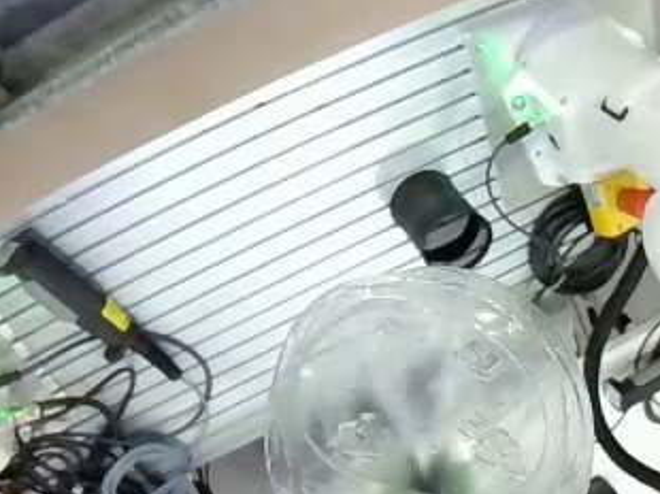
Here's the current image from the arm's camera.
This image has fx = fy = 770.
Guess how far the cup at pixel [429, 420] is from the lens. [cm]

11.8 cm

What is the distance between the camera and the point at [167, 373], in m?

0.894 m

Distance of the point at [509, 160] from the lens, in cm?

89.9 cm

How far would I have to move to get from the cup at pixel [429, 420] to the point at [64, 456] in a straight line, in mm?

918 mm

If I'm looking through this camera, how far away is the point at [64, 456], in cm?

92.9 cm

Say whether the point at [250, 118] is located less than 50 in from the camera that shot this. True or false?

true

